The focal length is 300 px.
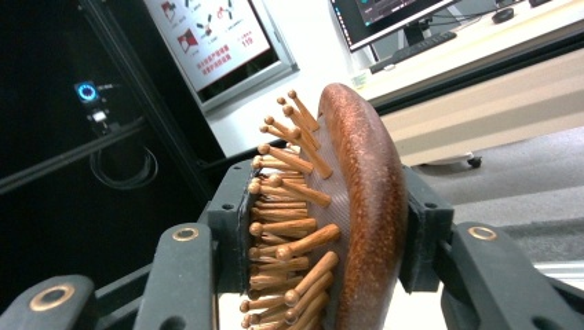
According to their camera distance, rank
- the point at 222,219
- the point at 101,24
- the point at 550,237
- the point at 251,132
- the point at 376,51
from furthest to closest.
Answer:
the point at 376,51 → the point at 251,132 → the point at 101,24 → the point at 550,237 → the point at 222,219

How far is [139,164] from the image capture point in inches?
54.16

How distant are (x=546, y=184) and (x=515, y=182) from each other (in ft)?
0.379

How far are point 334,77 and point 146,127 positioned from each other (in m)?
0.879

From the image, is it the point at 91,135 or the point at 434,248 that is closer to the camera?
the point at 434,248

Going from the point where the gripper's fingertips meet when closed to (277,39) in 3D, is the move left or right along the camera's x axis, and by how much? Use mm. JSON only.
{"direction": "left", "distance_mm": 65}

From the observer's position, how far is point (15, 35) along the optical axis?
1.071m

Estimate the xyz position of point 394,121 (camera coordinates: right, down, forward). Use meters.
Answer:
(0.436, -0.182, 1.260)

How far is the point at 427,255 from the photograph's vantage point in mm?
82

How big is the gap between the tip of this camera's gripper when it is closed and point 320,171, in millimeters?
20

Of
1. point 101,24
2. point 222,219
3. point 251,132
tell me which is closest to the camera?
point 222,219

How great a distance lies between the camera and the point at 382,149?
0.249 ft

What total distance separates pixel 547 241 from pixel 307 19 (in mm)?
1289

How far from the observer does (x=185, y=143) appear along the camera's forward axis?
4.620ft

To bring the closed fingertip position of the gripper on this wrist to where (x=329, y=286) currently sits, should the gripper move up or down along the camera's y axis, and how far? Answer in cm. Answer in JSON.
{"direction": "down", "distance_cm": 2.6}

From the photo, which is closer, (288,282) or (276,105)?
(288,282)

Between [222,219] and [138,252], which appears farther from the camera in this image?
[138,252]

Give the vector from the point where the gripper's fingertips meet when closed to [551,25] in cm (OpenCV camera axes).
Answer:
(77.6, -42.7, 78.5)

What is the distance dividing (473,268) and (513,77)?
124.4 cm

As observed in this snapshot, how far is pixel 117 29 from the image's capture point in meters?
1.251

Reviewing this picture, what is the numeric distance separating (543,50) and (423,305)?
0.722 m

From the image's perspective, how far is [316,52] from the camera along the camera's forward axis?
124.6 centimetres

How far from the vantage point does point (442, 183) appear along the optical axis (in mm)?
1655

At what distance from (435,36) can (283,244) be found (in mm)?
1567

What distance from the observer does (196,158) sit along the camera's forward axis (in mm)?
1439

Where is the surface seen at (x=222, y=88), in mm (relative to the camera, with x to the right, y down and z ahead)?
(-340, -378, 1483)

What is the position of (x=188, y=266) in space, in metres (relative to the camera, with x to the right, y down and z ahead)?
(-0.022, 0.021, 0.063)
